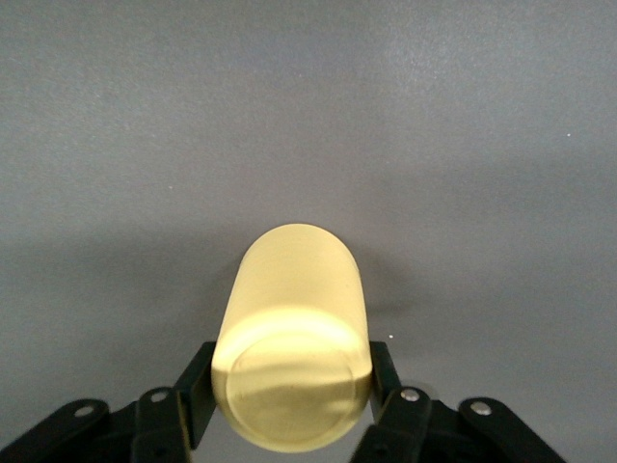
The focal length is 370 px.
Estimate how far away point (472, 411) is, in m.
0.10
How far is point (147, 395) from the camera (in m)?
0.12
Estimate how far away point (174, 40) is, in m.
0.18
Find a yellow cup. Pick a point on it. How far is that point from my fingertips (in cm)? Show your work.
Where the fingertips would meet: pixel (286, 368), depth ≈ 16.4 cm
Yellow cup: pixel (292, 367), depth ≈ 12.6 cm
Ahead = object depth - fingertip depth = 12.6 - 16.4 = -3.8 cm
Right of the fingertips ≈ 0.5 cm
Down from the fingertips ≈ -1.5 cm
Distance = sqrt(ahead^2 + right^2 + down^2) = sqrt((-3.8)^2 + 0.5^2 + (-1.5)^2) = 4.1 cm
